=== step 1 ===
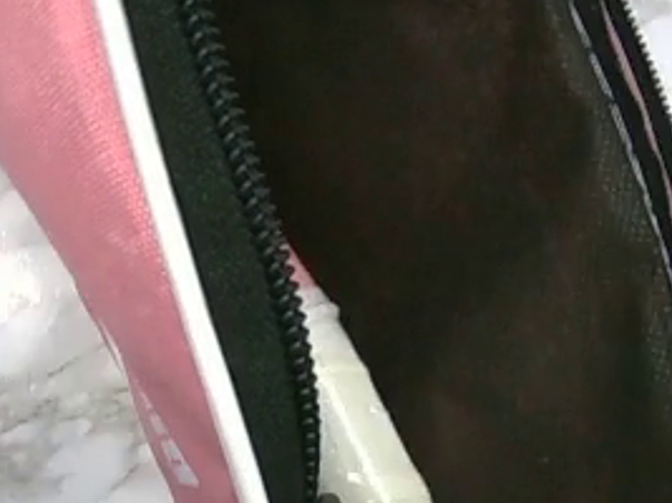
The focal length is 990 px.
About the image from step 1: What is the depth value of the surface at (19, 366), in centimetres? I'd say 34.0 centimeters.
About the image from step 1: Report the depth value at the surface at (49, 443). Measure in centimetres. The camera is 33.7 centimeters from the surface at (49, 443).
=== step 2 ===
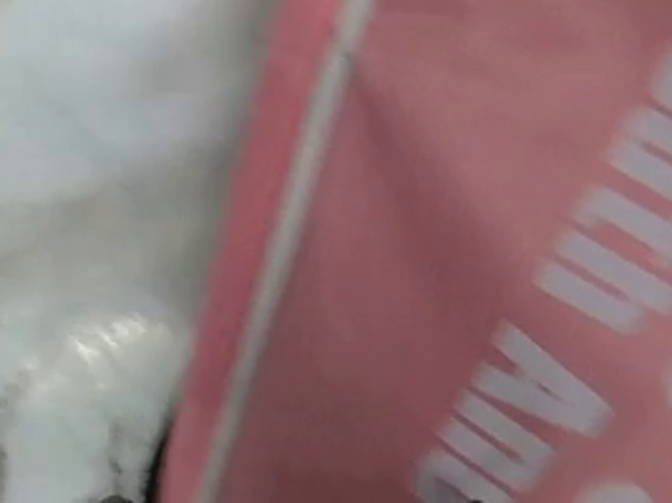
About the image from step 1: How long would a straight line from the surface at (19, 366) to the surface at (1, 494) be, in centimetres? Roughly 4.5 centimeters.
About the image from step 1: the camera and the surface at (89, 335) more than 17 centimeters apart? Yes.
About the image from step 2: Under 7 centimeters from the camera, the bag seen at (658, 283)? No.
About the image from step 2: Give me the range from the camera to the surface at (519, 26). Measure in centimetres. Close to 14.7 centimeters.
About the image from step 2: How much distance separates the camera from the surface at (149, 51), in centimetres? Maybe 16.1 centimeters.
